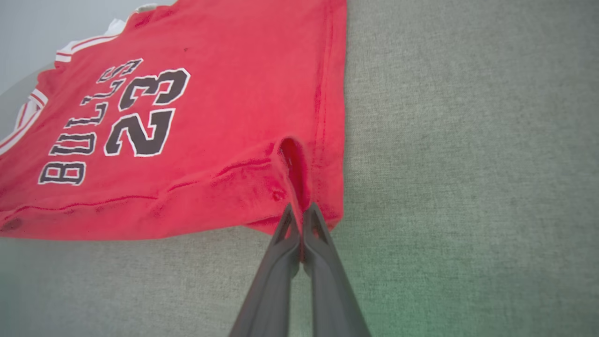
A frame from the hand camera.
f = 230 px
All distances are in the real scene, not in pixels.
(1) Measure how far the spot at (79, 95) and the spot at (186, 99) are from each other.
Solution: Approx. 17.3 cm
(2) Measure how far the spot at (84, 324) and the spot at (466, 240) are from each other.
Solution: Approx. 26.4 cm
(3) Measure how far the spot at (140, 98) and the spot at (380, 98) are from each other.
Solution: Approx. 21.1 cm
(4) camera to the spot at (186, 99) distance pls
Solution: Approx. 19.3 cm
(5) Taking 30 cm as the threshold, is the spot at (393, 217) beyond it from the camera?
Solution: No
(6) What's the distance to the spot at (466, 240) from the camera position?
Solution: Approx. 11.4 cm
